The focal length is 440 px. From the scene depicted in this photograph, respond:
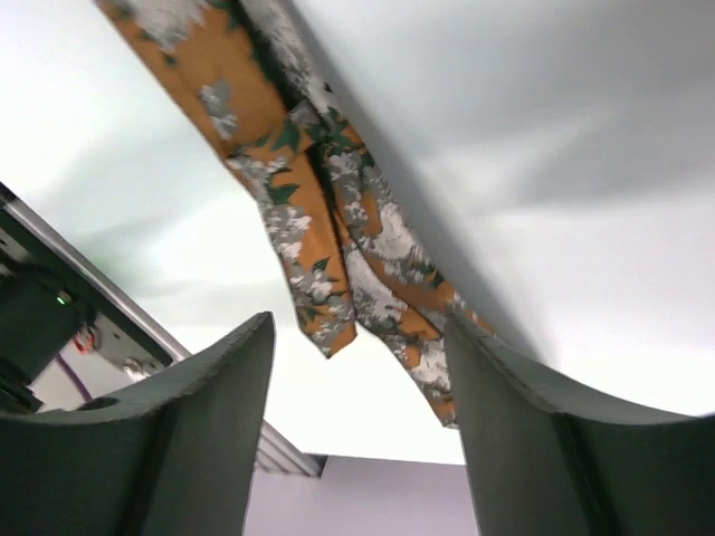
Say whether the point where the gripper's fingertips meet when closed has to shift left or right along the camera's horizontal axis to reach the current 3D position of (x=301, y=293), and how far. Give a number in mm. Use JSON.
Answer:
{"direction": "left", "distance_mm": 26}

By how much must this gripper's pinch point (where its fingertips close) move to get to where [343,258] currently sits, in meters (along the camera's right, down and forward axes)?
(-0.006, -0.021, 0.048)

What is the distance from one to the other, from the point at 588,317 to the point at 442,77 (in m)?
0.134

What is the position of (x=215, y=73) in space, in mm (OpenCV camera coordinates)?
(-49, -67, 150)

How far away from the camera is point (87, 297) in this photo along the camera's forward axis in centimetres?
31.8

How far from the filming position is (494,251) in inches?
7.68

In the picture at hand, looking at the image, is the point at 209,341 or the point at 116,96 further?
the point at 209,341

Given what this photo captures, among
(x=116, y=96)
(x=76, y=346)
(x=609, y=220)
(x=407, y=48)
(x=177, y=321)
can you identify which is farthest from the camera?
(x=76, y=346)

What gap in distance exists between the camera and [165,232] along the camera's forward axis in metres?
0.250

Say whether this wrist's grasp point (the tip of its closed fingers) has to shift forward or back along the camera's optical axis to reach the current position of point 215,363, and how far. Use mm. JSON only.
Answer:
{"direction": "back", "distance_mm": 52}

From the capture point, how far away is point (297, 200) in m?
0.175

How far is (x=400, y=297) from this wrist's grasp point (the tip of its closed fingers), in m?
0.054

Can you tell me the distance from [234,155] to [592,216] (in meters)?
0.141

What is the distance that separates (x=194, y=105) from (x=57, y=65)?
84 millimetres

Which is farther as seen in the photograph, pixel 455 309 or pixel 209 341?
pixel 209 341

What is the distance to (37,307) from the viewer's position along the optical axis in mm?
292

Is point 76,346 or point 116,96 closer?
point 116,96

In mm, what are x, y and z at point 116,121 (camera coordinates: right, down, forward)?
(-113, -68, 203)

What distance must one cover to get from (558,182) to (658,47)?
0.051 meters

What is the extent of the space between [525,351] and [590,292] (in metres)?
0.053

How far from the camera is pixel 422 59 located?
148 mm

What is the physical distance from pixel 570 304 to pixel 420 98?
0.395 ft

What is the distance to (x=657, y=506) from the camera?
1.89 inches

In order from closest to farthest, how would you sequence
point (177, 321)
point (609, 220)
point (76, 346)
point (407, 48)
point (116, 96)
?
point (407, 48)
point (609, 220)
point (116, 96)
point (177, 321)
point (76, 346)

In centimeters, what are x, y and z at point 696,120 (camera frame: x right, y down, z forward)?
(10.8, -4.7, 13.8)

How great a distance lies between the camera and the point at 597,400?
0.075 meters

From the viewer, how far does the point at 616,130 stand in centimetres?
14.6
